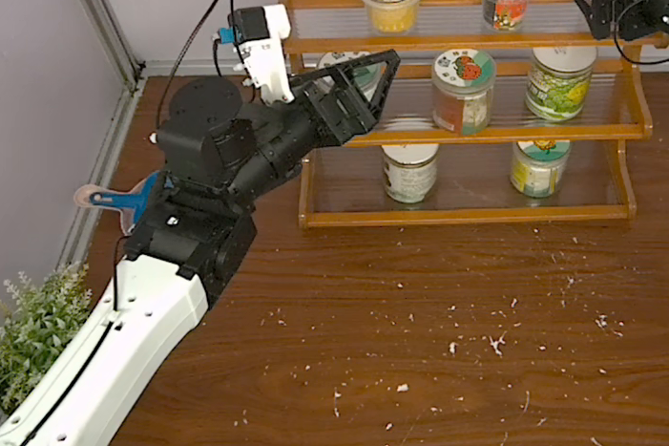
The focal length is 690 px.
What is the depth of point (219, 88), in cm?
55.0
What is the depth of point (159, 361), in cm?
51.5
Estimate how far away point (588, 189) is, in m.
1.226
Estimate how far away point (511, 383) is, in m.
0.877
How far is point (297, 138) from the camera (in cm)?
62.3
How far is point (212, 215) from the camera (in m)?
0.568
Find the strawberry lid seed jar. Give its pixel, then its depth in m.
(464, 77), 0.888 m
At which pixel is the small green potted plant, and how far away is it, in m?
(37, 313), 0.757 m
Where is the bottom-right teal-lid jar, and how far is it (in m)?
(537, 169), 0.997 m
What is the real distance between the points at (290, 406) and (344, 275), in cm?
18.9
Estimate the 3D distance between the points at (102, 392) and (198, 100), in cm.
21.7
